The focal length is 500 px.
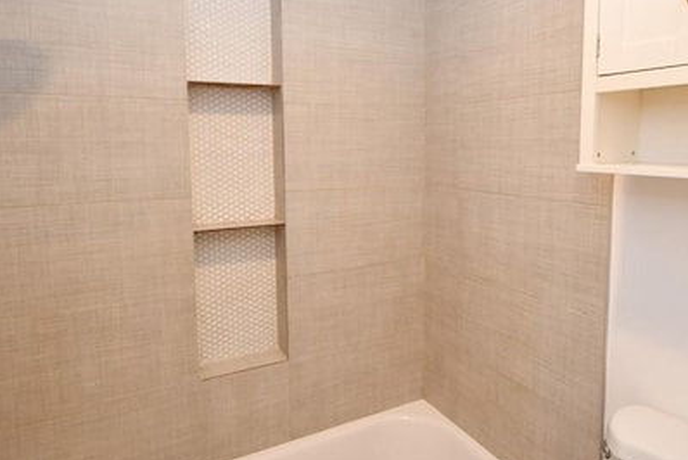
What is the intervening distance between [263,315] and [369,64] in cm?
94

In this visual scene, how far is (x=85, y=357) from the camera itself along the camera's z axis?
1485mm

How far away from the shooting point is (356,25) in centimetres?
165

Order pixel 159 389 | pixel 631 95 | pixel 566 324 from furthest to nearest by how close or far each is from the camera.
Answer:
pixel 159 389, pixel 566 324, pixel 631 95

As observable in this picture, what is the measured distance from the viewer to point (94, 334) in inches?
58.3

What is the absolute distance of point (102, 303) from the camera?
1476mm

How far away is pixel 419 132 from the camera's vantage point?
180 cm

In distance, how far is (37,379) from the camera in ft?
4.75

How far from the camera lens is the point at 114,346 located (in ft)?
4.94

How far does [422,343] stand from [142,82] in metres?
1.32

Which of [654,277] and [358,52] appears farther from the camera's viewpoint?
[358,52]

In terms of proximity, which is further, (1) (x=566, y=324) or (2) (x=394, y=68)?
(2) (x=394, y=68)

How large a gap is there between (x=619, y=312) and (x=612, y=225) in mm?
216

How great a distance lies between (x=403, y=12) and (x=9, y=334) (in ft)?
4.98

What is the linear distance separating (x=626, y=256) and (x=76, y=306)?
4.73 ft

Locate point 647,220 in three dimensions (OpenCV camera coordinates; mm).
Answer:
(706, -22, 1112)

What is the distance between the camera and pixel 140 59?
141cm

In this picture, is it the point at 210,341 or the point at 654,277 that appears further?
the point at 210,341

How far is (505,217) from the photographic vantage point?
148 centimetres

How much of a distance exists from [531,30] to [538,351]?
91 centimetres

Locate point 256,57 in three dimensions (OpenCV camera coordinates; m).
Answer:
(-0.28, -0.57, 1.65)

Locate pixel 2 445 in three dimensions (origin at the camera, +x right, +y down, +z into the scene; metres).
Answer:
(-0.89, 0.56, 1.44)

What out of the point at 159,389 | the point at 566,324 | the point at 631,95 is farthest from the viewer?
the point at 159,389
